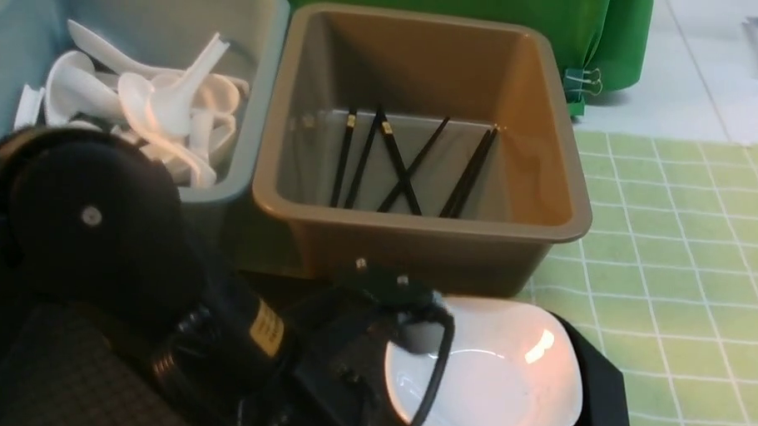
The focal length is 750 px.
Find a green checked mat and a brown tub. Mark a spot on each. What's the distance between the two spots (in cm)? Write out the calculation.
Green checked mat: pixel (703, 275), depth ≈ 63.9 cm
Brown tub: pixel (428, 242), depth ≈ 49.4 cm
Difference in the image plane ≈ 22.4 cm
Depth difference = 63.9 - 49.4 = 14.5 cm
Straight-line distance = √(difference in the image plane² + depth difference²) = √(22.4² + 14.5²) = 26.7 cm
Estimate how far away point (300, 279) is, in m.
0.561
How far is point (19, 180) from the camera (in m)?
0.233
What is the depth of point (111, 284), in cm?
25.6
